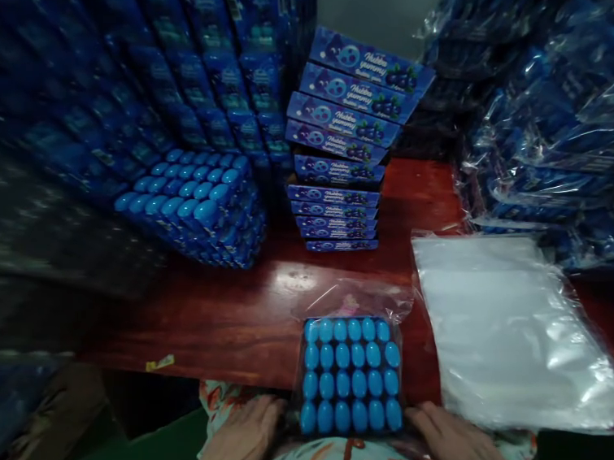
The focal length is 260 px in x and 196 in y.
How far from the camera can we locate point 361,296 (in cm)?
41.0

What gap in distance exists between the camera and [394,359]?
29.8cm

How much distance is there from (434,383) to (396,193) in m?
0.507

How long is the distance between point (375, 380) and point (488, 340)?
20.1cm

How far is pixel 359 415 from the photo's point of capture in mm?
259

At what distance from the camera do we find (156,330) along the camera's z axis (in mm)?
422

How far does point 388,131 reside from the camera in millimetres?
293

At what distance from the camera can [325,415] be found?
0.263 meters

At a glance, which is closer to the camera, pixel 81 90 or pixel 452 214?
pixel 81 90

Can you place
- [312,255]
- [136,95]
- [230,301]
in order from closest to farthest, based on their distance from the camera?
[136,95] < [230,301] < [312,255]

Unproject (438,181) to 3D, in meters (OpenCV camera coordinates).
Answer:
(0.335, -0.160, 0.635)

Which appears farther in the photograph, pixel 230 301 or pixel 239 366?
pixel 230 301

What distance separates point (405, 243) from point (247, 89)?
0.405 meters

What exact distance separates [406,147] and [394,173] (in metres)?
0.096

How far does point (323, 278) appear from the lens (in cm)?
46.1

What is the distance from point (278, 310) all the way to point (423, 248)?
0.304m

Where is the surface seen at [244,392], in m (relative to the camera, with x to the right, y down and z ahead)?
(-0.111, 0.393, 0.439)

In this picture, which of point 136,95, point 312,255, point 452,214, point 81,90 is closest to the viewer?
point 81,90

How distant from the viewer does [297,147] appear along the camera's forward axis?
39.0cm

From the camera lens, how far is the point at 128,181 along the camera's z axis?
35.9 centimetres

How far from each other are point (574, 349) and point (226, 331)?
1.735 feet

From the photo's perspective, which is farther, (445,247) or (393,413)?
(445,247)

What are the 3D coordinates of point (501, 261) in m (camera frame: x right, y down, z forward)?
(0.362, 0.078, 0.438)
